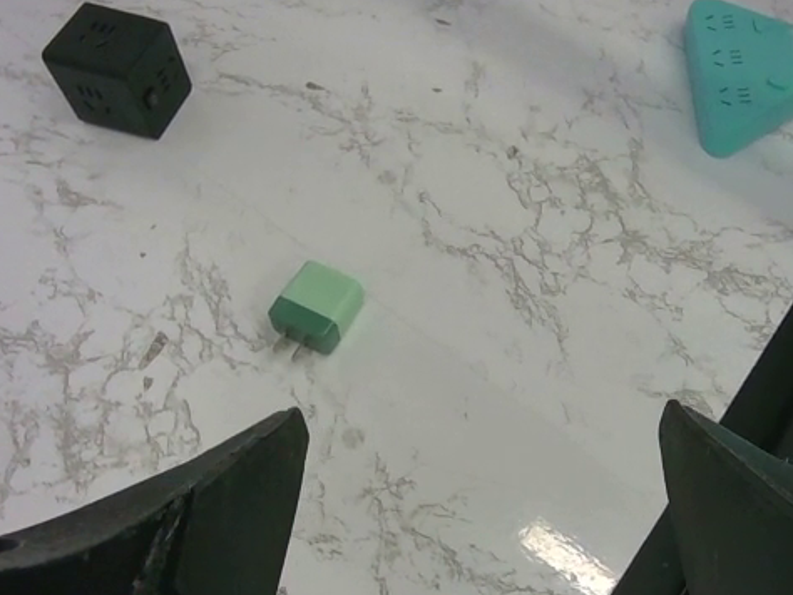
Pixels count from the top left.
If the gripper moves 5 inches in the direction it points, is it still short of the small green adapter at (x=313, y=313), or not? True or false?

true

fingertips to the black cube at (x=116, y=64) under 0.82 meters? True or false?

true

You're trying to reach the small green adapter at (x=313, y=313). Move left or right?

left

